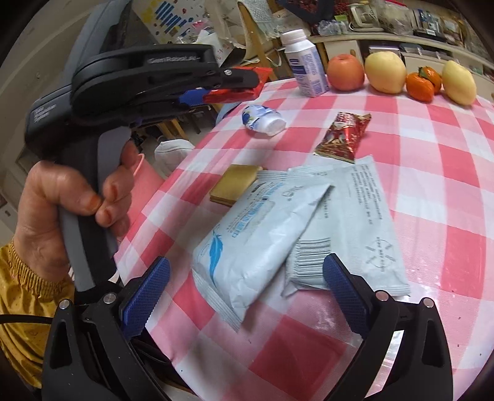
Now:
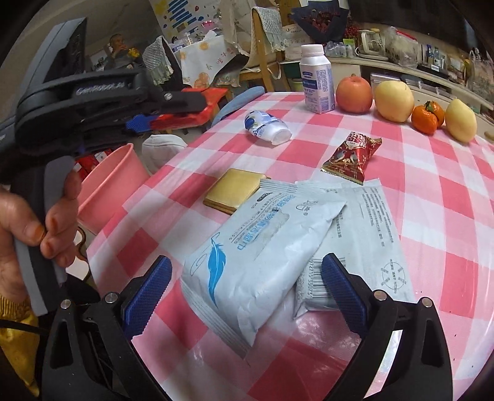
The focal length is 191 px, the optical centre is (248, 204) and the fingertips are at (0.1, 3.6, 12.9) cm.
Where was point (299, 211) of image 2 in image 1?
[284, 198]
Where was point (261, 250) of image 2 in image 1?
[250, 236]
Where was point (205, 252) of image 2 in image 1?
[208, 243]
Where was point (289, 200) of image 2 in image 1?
[278, 188]
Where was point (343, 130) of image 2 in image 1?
[336, 111]
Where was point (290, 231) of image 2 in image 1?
[275, 217]
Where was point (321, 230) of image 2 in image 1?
[304, 213]
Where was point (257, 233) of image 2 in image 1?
[248, 221]
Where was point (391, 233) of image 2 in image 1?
[379, 210]
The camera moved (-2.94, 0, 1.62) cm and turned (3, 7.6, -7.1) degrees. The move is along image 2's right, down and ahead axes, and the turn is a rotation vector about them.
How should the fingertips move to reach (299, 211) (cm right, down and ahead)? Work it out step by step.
Match in image 1: (284, 198)
Lens distortion: small
With the camera's turn undone = (284, 198) rotated by (-3, -7.6, 7.1) degrees = (258, 211)
Parallax in x = 258 - 299 = -41 px
Pixels from centre = 258 - 248 = 10 px
Depth = (focal length × move right - pixels from centre × move ahead) / parallax = (191 × (-2.94) - 10 × 1.62) / (-41) = (-561.54 - 16.2) / (-41) = -577.74 / (-41) = 14.1 cm
Right of the camera = (x - centre x) × depth / focal length = (299 - 248) × 14.1 / 191 = 3.8 cm
Down from the camera = (y - centre y) × depth / focal length = (211 - 204) × 14.1 / 191 = 0.5 cm
Offset = (right, down, depth) - fingertips = (3.8, 0.5, 14.1) - (0.1, 3.6, 12.9) = (3.7, -3.1, 1.2) cm
Between the fingers? no
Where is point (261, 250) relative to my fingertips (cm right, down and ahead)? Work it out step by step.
Match in image 1: (250, 236)
Lens distortion: small
With the camera's turn undone = (250, 236) rotated by (-3, -7.6, 7.1) degrees = (220, 245)
Parallax in x = 220 - 261 = -41 px
Pixels from centre = 220 - 248 = -28 px
Depth = (focal length × move right - pixels from centre × move ahead) / parallax = (191 × (-2.94) - (-28) × 1.62) / (-41) = (-561.54 - (-45.36)) / (-41) = -516.18 / (-41) = 12.6 cm
Right of the camera ≈ 0.9 cm
Down from the camera ≈ 3.2 cm
Offset = (right, down, depth) - fingertips = (0.9, 3.2, 12.6) - (0.1, 3.6, 12.9) = (0.8, -0.4, -0.3) cm
Between the fingers? yes
